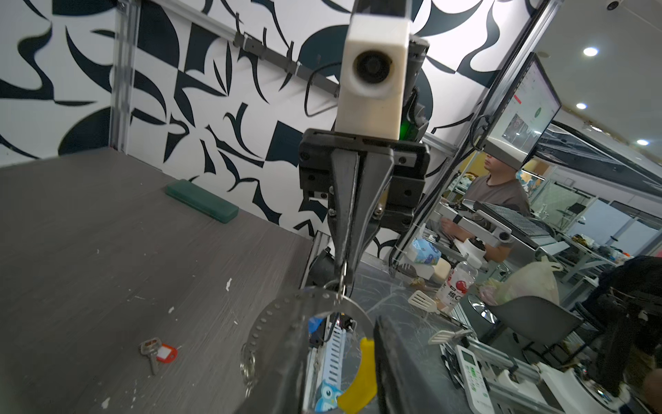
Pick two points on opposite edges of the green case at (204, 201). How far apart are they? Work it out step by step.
Actual size ~ 20.3 cm
Edges: (170, 183), (234, 217)
Apparent size = sqrt((234 - 170)**2 + (217 - 183)**2) = 72 px
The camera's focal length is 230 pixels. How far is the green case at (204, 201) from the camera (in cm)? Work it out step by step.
Depth = focal length * actual size / apparent size = 230 * 20.3 / 72 = 64.8 cm
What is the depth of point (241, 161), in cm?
78.5
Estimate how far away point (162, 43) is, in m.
0.678
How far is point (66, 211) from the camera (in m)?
0.489
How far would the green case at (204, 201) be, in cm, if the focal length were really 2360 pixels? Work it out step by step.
Depth = focal length * actual size / apparent size = 2360 * 20.3 / 72 = 665.4 cm
